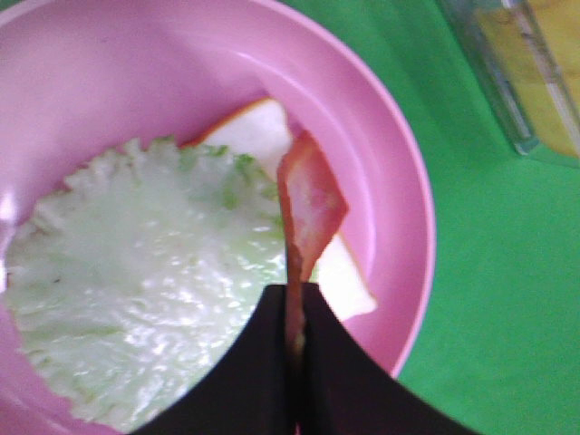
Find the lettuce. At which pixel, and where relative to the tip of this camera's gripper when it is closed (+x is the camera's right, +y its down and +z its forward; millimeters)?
[145,272], offset (-53, -4, 45)

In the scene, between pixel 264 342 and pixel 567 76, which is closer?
pixel 264 342

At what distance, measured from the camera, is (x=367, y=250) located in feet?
0.707

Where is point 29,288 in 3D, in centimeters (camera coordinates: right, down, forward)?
(-9.0, 3.2, 15.7)

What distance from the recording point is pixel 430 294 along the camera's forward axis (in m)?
0.248

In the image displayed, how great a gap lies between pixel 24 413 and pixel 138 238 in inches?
3.19

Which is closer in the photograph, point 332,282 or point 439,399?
point 332,282

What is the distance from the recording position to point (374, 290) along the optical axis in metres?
0.215

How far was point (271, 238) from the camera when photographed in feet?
0.592

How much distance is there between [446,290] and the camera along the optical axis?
0.251 meters

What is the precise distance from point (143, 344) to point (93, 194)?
0.060 meters

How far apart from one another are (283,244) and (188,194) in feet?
0.143

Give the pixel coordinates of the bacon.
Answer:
(309, 204)

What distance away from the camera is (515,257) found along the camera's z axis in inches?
10.36

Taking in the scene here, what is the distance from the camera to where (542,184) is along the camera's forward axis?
263mm

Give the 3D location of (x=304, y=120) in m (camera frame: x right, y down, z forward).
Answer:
(0.007, -0.035, 0.200)

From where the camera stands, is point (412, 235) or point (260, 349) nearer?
point (260, 349)

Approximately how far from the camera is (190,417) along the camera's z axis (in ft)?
0.206

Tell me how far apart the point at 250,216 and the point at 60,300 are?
74mm
